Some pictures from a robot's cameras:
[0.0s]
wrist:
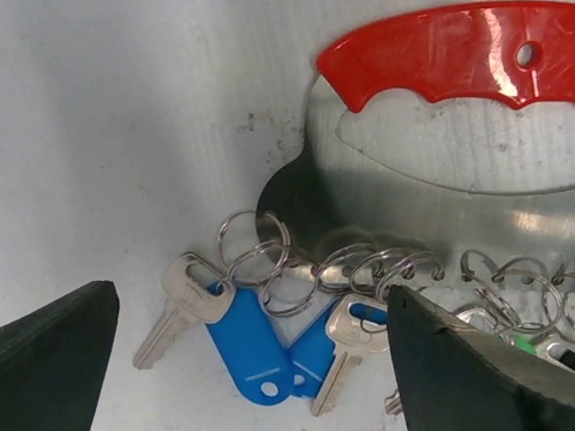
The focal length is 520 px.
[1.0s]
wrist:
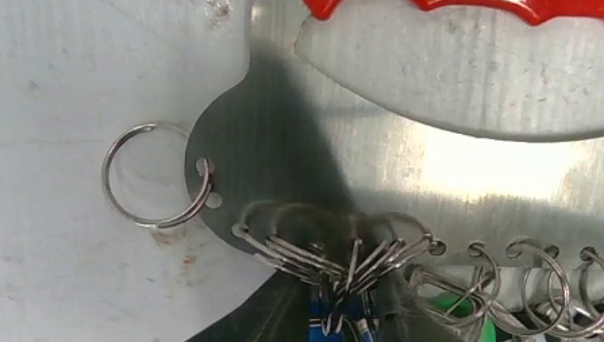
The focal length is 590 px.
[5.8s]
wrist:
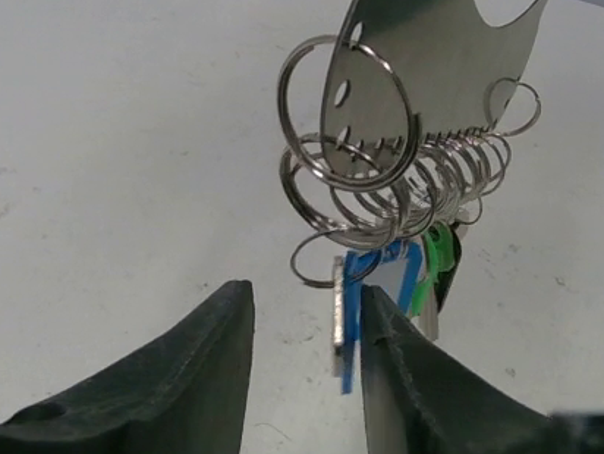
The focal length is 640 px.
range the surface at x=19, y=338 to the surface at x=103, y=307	1.6 inches
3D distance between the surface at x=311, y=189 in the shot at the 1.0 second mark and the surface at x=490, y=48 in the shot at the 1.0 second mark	2.1 inches
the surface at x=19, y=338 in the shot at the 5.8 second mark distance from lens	12.3 inches
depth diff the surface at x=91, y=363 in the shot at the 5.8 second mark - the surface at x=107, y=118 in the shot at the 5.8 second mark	-5.0 inches
